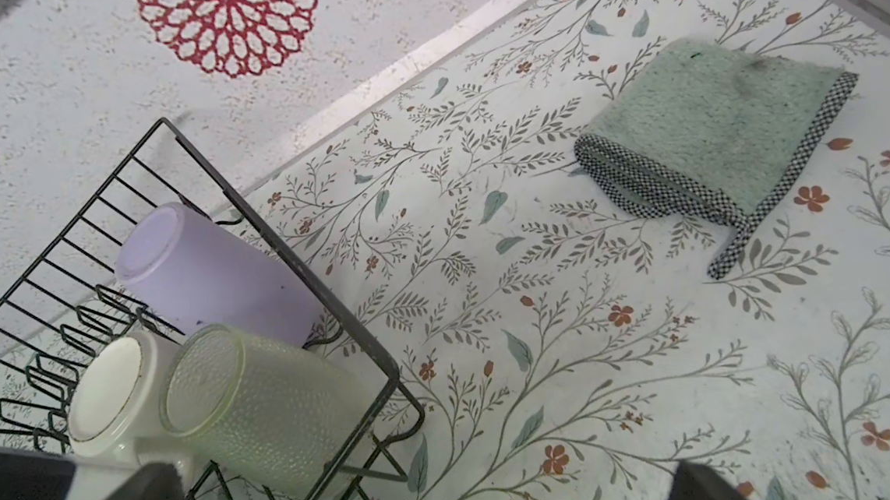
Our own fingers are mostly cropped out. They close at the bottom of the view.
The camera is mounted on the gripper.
Looking down the gripper's axis, how far ahead of the tips is the lilac tumbler?
9.1 inches.
If you want to line up with the cloth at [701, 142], is it a left or a right move?
Right.
Left or right: which way must the jaws travel to line up with the lilac tumbler?
Left.
